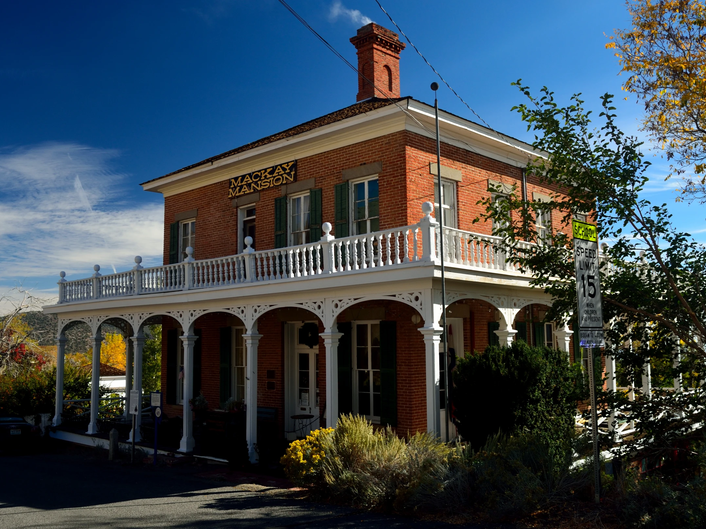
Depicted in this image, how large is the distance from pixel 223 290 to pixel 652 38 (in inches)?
411

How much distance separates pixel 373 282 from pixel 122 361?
46.5 m

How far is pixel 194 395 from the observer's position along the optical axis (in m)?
19.0

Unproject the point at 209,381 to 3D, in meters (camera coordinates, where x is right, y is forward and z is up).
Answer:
(-4.35, 18.80, -3.55)

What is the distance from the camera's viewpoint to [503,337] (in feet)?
39.9

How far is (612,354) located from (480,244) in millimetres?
3798

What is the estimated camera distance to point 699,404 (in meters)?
9.22

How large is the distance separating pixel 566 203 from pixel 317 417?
8.71 metres

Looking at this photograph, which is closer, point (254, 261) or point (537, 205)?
point (537, 205)

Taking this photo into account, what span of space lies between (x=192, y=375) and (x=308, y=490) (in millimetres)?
7487

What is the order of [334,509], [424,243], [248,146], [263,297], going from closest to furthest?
[334,509] → [424,243] → [263,297] → [248,146]

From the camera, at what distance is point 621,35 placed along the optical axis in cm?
1188

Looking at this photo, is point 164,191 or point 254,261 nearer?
point 254,261

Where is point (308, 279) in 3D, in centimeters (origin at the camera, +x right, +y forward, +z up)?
(-91, 1273, -30)

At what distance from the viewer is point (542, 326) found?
17.3 metres

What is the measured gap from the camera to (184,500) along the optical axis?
34.2 feet

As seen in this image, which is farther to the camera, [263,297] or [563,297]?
[263,297]

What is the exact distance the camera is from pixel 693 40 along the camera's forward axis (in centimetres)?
1136

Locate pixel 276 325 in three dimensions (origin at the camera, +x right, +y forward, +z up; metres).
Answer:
(-2.04, 16.63, -1.65)

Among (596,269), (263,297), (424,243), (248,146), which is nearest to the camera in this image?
(596,269)

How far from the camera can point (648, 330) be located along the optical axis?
1009 centimetres

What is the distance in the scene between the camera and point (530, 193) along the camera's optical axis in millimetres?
17130

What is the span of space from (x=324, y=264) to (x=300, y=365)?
4.88 meters
